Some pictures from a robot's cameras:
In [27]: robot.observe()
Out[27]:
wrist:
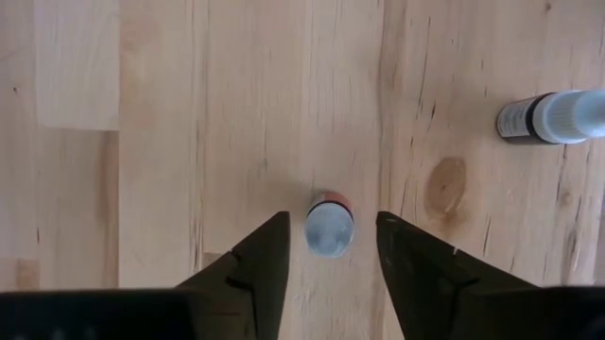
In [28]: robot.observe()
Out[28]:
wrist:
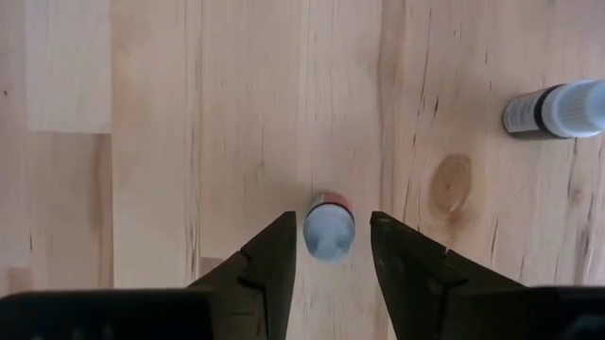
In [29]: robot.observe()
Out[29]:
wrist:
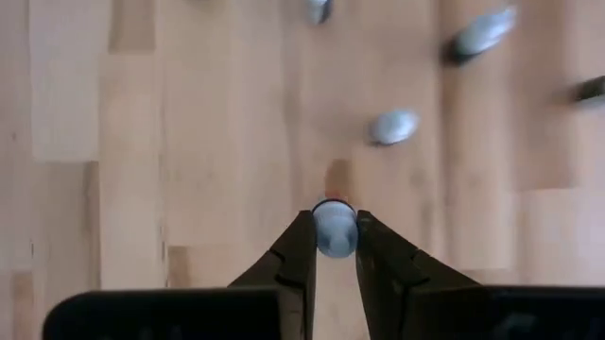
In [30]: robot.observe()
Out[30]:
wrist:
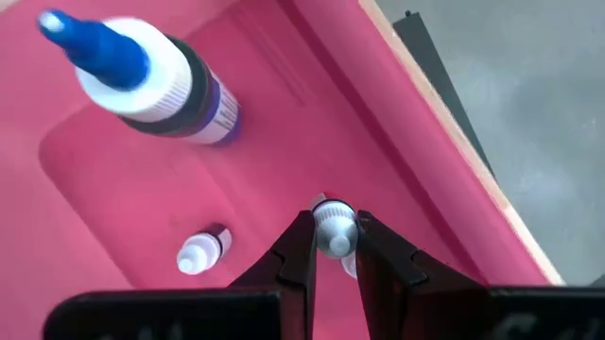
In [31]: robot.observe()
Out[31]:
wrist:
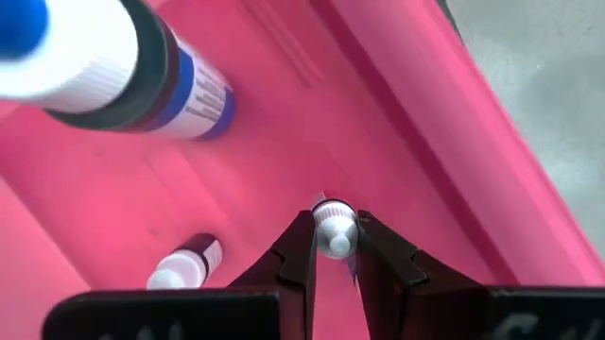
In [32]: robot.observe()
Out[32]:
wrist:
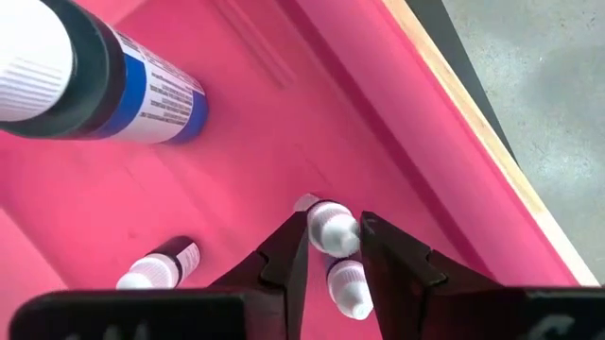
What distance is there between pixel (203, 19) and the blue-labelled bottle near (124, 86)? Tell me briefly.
I get 8.1 centimeters.

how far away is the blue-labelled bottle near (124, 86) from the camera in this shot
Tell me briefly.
7.9 centimeters from the camera.

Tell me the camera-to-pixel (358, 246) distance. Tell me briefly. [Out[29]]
Close to 9.1 centimeters.

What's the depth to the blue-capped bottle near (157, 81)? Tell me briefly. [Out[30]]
Roughly 8.5 centimeters from the viewpoint.

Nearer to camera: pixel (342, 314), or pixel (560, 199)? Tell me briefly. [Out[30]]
Pixel (342, 314), by the look of it.

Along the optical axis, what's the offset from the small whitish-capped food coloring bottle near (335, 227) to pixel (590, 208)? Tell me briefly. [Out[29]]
by 9.5 centimeters

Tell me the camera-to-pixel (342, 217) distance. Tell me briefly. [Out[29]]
The depth is 10.2 centimeters.

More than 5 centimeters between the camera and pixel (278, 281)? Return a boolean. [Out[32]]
true

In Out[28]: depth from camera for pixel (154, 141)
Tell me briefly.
About 14.2 centimeters.

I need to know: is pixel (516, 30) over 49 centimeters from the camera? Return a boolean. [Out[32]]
true

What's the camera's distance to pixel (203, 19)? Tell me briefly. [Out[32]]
Approximately 14.3 centimeters.

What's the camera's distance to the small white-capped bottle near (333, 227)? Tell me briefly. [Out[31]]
I'd estimate 9.7 centimeters.

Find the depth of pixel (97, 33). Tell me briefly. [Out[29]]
Depth: 20.0 centimeters.

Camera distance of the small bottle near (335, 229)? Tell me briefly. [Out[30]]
9.6 centimeters.

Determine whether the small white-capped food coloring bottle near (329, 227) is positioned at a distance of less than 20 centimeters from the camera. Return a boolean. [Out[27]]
true

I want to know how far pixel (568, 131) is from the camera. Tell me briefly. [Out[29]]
Around 19.6 centimeters.

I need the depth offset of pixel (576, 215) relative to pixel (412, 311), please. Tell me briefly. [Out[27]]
5.3 centimeters more distance.

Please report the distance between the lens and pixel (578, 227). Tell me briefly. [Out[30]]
It's about 104.7 centimeters away.

